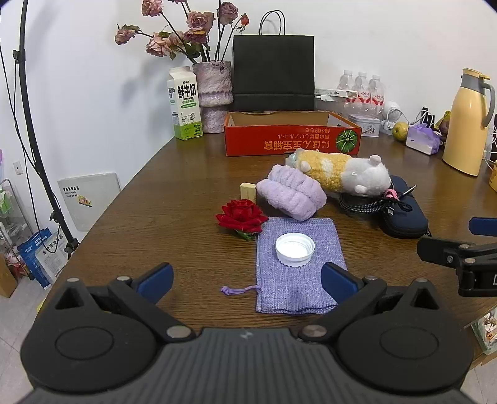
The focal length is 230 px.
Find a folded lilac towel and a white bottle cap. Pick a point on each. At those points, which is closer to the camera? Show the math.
Folded lilac towel: at (291, 196), depth ≈ 27.9 cm
White bottle cap: at (294, 249), depth ≈ 23.6 cm
Comparison: 23.6 < 27.9
Answer: white bottle cap
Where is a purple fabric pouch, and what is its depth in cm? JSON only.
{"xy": [295, 290], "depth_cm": 20.2}
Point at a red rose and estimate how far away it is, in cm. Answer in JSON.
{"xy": [241, 214], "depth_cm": 26.9}
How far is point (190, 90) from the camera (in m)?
0.630
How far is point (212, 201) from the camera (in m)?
0.359
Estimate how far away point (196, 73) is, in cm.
62.9
